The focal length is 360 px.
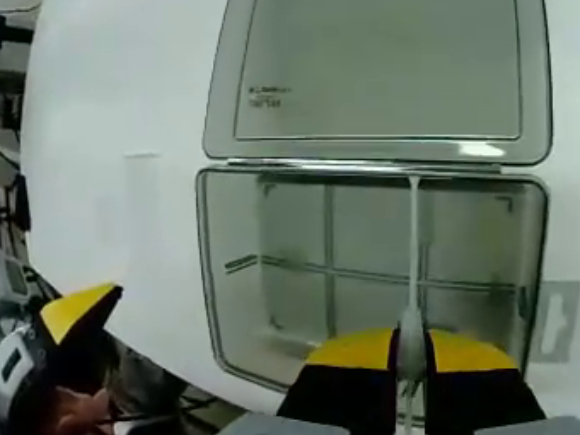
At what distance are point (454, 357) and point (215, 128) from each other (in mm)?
156

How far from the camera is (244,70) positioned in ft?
0.609

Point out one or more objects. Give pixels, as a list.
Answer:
- clear plastic box (371, 266)

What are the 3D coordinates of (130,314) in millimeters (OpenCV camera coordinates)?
(-173, 103, 344)

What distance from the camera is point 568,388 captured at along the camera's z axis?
0.139 metres

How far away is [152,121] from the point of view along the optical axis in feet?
0.911

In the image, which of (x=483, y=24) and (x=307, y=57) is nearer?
(x=483, y=24)

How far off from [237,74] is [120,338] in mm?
336

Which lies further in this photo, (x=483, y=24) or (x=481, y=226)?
(x=481, y=226)

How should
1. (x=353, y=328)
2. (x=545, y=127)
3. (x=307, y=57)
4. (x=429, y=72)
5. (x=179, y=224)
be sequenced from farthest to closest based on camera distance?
(x=179, y=224) → (x=353, y=328) → (x=307, y=57) → (x=429, y=72) → (x=545, y=127)

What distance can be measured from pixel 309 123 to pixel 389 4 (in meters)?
0.070

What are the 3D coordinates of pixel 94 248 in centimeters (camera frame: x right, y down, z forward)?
(-22.8, 4.1, 36.9)

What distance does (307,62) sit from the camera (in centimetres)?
16.8

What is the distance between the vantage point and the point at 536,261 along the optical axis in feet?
0.345

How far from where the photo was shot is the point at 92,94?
34.1 cm

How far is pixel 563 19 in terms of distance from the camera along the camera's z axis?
4.51 inches

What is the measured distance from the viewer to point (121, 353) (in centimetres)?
80.1

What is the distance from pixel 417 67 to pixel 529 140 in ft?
0.199
